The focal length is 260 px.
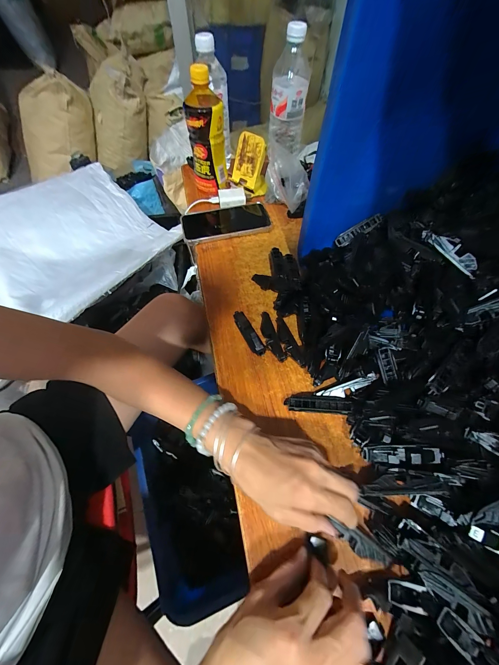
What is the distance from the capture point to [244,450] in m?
0.248

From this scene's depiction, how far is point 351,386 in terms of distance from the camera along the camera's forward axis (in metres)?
0.319

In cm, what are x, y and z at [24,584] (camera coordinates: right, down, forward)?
(-19.3, 21.6, 22.4)

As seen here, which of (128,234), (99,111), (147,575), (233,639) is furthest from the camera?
(99,111)

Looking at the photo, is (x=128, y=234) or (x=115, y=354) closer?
(x=115, y=354)

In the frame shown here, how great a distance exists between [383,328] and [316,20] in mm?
1679

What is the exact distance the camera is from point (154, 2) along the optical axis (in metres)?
1.196

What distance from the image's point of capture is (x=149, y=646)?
29.9 cm

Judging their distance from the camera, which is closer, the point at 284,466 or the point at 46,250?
the point at 284,466

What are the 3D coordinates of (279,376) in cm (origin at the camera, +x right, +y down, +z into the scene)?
(4.0, 6.0, 35.3)

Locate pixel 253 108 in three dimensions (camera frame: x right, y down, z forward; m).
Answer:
(0.021, -1.276, 1.491)

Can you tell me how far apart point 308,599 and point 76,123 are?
59.57 inches

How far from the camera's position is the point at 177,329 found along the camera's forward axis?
0.461 m

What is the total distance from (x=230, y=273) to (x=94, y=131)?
1214mm

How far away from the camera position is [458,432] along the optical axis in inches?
10.94

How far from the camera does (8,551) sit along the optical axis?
0.690ft

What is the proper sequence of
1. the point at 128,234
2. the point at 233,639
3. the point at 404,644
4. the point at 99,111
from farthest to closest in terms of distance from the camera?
the point at 99,111
the point at 128,234
the point at 404,644
the point at 233,639

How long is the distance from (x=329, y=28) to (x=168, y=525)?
6.291 ft

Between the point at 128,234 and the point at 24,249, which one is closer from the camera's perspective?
the point at 24,249

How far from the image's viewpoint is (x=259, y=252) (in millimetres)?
477

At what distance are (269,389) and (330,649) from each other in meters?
0.218

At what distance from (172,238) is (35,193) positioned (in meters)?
0.410

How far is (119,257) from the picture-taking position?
76.3 centimetres
